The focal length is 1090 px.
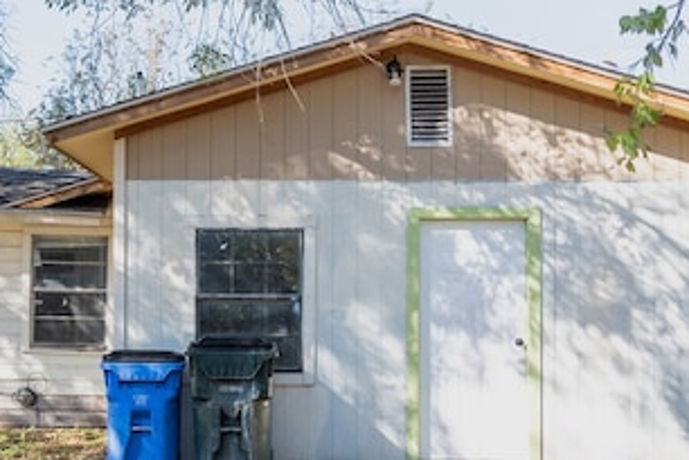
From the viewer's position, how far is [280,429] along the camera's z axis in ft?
31.8

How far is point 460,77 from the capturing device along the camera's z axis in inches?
399

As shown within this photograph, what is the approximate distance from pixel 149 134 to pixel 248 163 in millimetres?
955

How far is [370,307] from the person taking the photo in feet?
32.4

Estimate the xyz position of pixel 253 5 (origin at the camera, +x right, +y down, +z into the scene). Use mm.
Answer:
(-662, -1601, 7937)

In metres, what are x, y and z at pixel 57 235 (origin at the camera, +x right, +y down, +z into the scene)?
(-3.48, 0.06, 13.00)

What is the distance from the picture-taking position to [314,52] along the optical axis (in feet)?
31.5

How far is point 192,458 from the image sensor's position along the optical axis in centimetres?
947

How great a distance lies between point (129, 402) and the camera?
8880 mm

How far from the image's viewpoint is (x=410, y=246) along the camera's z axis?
996 centimetres

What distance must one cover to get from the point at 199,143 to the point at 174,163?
294 mm

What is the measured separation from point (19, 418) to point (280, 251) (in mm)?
4763

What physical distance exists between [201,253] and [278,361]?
121cm

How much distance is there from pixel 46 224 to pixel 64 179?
1.79 m

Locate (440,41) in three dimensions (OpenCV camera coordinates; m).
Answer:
(0.82, -1.64, 9.85)

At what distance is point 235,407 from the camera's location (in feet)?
29.1

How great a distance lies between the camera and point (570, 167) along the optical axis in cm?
1014

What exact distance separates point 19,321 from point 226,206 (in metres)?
4.25
